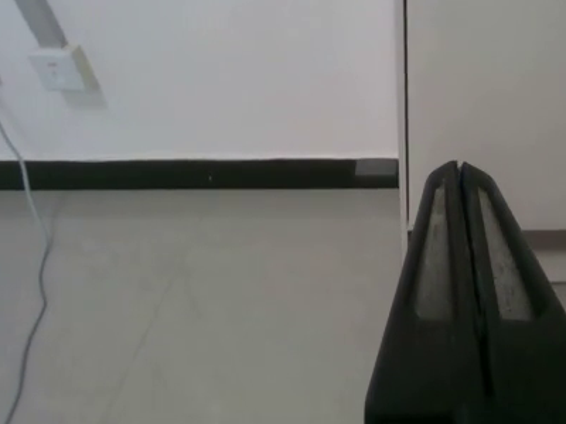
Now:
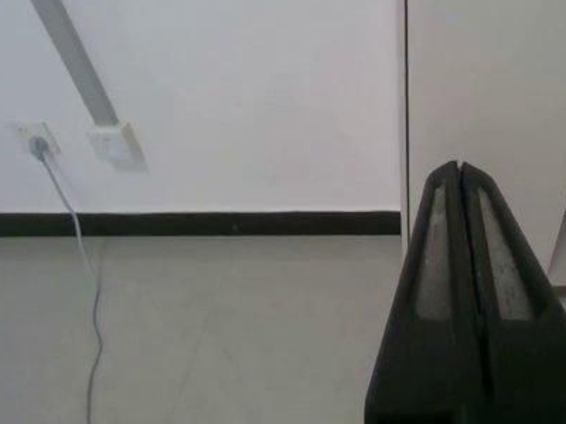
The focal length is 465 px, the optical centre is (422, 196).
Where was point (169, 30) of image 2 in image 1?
out of view
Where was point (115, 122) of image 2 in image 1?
[63, 44]
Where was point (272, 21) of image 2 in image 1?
out of view
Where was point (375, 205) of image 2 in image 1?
[369, 152]
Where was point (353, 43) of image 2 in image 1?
out of view
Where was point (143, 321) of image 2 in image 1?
[98, 279]
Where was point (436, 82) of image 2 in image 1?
out of view
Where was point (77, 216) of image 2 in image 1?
[25, 164]
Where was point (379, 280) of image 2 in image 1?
[374, 235]
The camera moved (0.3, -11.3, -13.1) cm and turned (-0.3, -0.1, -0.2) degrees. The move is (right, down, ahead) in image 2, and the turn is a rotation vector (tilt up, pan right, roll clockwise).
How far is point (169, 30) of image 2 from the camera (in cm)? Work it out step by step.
Match in image 1: out of view, so can't triangulate
Depth ~ 76.6 cm
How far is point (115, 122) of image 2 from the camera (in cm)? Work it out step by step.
Match in image 1: (63, 44)
Lens distortion: small
With the camera's turn undone = (63, 44) rotated by (0.3, 0.1, 0.2) degrees = (64, 40)
Shift in y = 40 - 122 = -82 px
Pixels from centre = 40 - 196 = -156 px
Depth = (focal length * move down - pixels from centre * move ahead) / shift = (465 * (-11.3) - (-156) * (-13.1)) / (-82) = (-5254.5 - 2043.6) / (-82) = -7298.1 / (-82) = 89.0 cm
